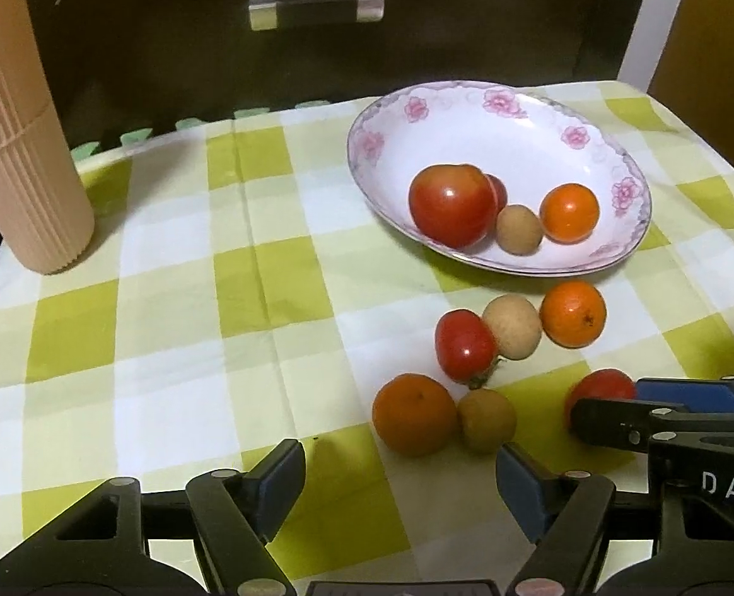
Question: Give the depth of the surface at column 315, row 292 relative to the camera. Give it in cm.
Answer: 23.6 centimetres.

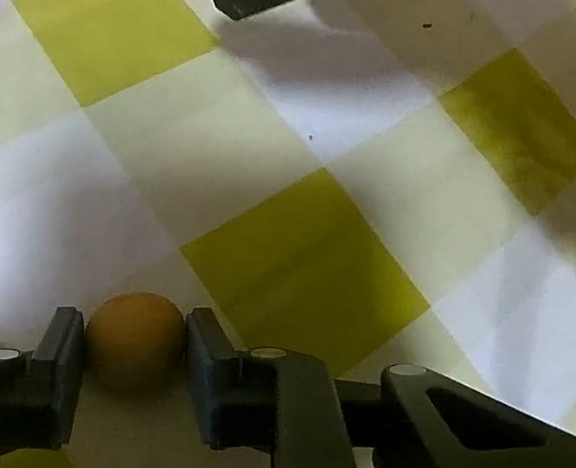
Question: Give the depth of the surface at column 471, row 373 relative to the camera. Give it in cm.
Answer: 19.3 centimetres.

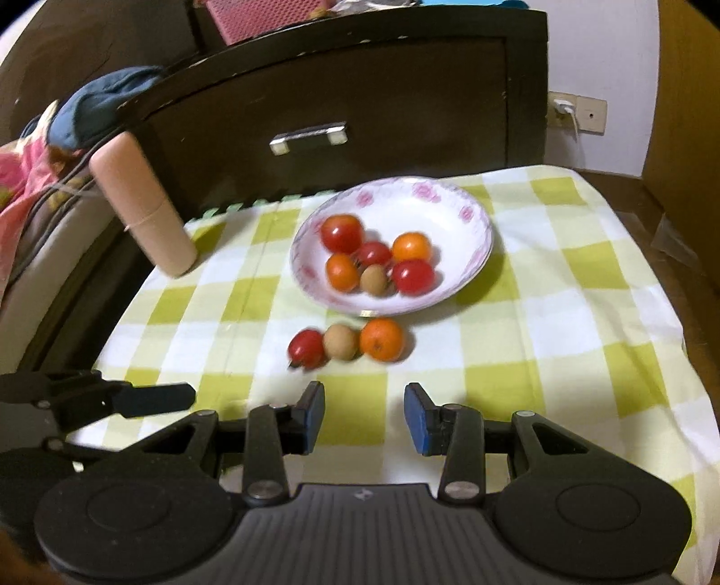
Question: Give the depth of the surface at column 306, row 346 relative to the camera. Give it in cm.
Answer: 25.4 centimetres.

